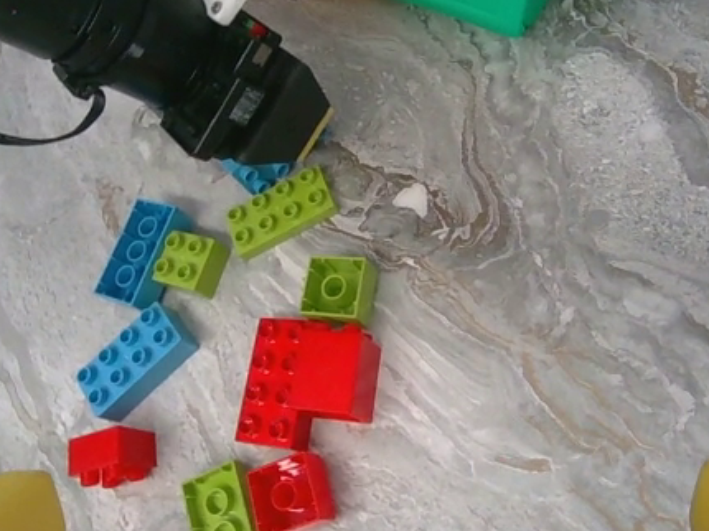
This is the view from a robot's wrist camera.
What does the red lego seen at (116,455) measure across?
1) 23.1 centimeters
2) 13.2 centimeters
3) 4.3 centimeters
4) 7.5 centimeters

3) 4.3 centimeters

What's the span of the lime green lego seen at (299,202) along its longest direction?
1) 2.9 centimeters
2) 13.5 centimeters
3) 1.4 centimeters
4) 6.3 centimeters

4) 6.3 centimeters

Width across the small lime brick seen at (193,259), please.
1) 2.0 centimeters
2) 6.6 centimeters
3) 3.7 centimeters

3) 3.7 centimeters

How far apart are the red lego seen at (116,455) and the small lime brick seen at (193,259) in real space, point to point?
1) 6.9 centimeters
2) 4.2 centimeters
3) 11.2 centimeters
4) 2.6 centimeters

3) 11.2 centimeters

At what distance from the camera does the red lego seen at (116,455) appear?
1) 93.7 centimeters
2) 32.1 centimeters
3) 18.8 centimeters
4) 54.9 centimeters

2) 32.1 centimeters

